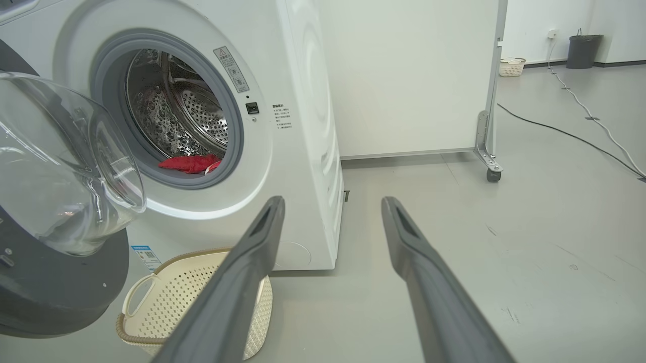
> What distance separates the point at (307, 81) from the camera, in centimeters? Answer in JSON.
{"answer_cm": 50.7}
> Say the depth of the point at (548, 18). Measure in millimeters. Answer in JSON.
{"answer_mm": 2407}
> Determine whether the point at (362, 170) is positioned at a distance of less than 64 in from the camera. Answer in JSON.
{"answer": true}
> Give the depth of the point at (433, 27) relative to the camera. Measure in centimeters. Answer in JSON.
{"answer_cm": 84.1}
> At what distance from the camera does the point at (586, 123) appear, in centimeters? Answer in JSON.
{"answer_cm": 130.4}
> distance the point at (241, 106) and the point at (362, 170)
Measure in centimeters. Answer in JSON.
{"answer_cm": 84.2}
